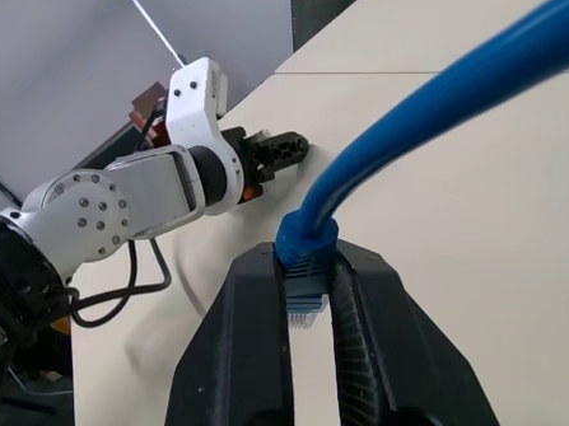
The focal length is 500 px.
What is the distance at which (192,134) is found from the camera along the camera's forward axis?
37.5 cm

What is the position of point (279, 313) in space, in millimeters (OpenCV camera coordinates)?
(-1, 14, 70)

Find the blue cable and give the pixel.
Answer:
[461, 73]

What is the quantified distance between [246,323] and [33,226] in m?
0.243

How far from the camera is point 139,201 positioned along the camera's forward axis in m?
0.314

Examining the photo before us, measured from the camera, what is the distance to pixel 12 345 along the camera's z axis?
262mm

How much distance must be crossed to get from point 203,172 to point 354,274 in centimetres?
28.8

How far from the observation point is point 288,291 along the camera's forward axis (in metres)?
0.094

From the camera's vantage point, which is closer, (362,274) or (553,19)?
(553,19)

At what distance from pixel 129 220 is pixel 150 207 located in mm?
20

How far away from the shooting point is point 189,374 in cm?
6.4

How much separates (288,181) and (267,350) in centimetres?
39.4

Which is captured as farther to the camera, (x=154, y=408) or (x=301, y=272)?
(x=154, y=408)

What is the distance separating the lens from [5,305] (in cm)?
25.5

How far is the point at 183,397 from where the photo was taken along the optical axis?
61mm

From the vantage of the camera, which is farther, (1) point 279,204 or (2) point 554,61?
(1) point 279,204

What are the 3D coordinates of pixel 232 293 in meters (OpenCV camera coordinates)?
(-0.008, 0.012, 0.073)

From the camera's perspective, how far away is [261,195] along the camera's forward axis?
46.2 cm
